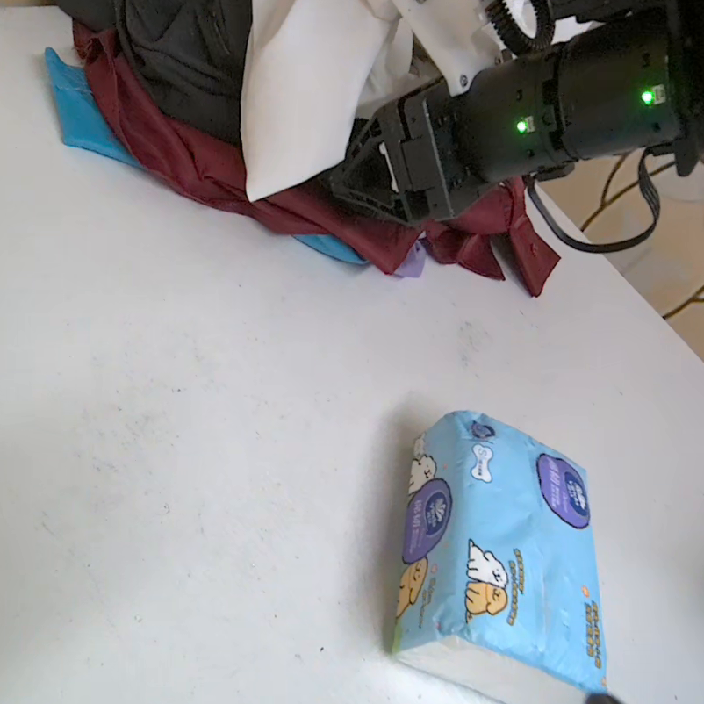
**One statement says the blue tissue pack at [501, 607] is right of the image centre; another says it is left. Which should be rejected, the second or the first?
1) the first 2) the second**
2) the second

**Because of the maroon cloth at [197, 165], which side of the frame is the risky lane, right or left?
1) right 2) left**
2) left

